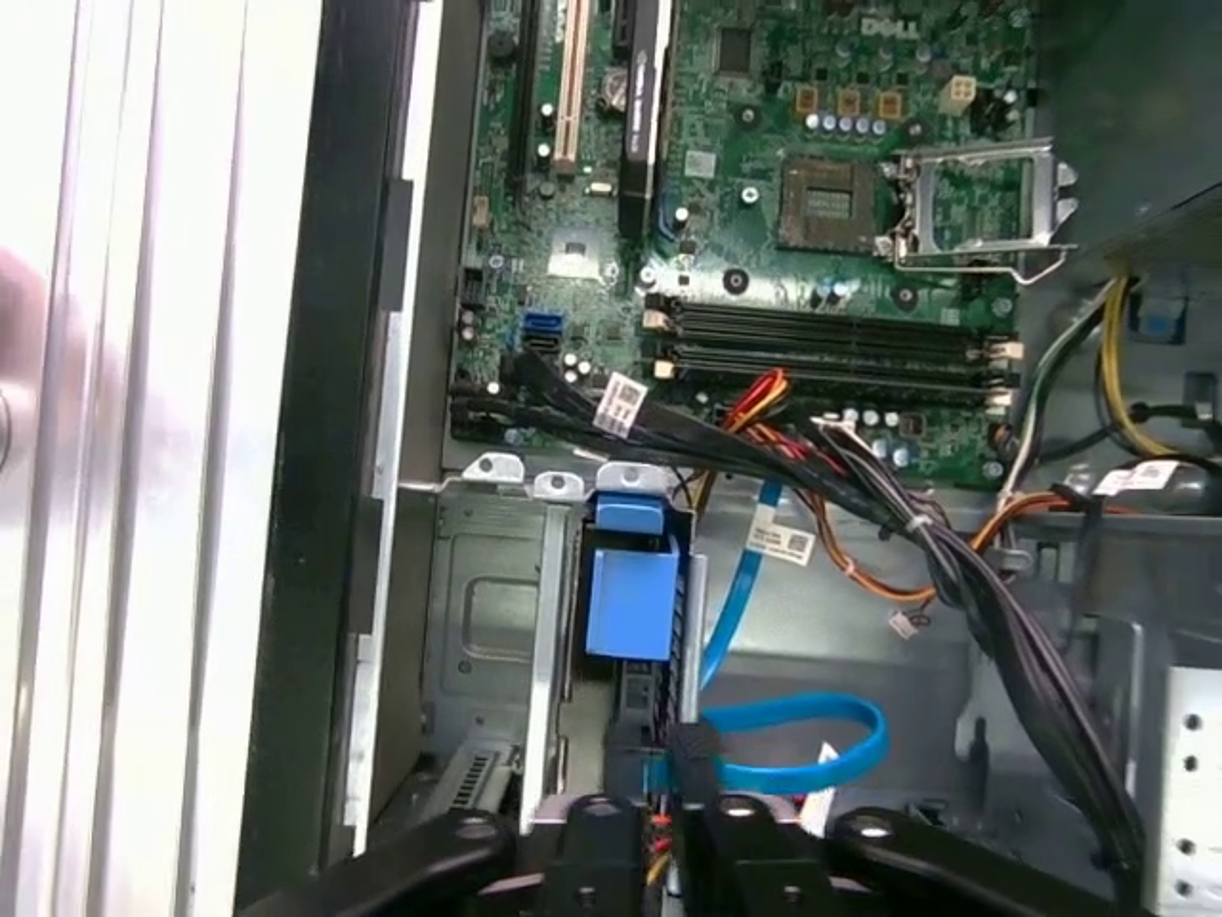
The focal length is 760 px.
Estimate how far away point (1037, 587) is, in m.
0.283
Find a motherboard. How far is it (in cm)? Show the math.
Position in the image: (711, 201)
Opposite edges: (473, 189), (1014, 245)
Span in the image = sqrt((1014 - 473)**2 + (245 - 189)**2) = 544 px
Real span ~ 23.2 cm
Depth = focal length * real span / span in the image = 760 * 23.2 / 544 = 32.4 cm
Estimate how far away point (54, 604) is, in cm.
34.5
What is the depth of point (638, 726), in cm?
19.1
